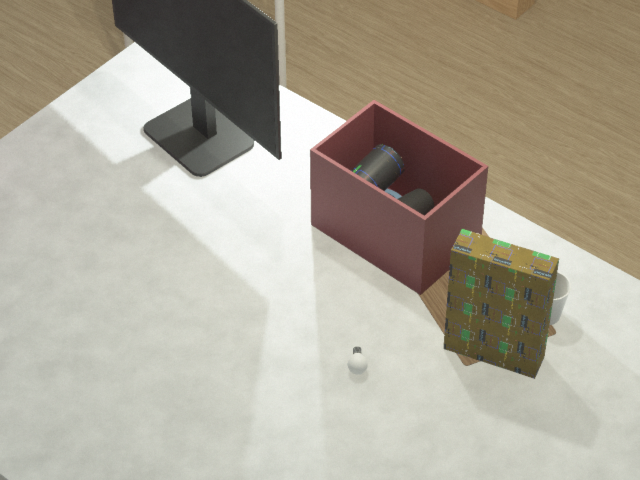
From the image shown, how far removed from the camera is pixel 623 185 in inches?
183.41

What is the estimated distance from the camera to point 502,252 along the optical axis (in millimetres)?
2938

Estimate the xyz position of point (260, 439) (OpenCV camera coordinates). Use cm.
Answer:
(-11.2, 37.5, 300.7)

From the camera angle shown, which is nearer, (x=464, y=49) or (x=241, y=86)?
(x=241, y=86)

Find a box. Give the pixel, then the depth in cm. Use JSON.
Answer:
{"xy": [499, 302], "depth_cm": 298.8}

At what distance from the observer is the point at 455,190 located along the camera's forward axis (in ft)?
10.314

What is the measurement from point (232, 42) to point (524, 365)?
34.21 inches

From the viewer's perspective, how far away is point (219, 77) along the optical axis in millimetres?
3345

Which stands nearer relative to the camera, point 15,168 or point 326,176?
point 326,176

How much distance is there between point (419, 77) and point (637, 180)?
2.528 feet

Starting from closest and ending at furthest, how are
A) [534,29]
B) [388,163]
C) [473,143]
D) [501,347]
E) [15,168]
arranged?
[501,347]
[388,163]
[15,168]
[473,143]
[534,29]

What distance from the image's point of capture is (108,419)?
9.977ft

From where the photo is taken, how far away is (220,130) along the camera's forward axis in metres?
3.578

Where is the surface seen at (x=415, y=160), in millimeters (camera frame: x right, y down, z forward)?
(199, -166, 3335)

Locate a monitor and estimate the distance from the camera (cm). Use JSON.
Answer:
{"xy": [216, 75], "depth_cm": 335.1}

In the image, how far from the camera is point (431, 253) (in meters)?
3.189

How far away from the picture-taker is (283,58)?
484.6 centimetres

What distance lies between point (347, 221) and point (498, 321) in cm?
42.6

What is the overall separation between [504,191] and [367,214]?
1498 mm
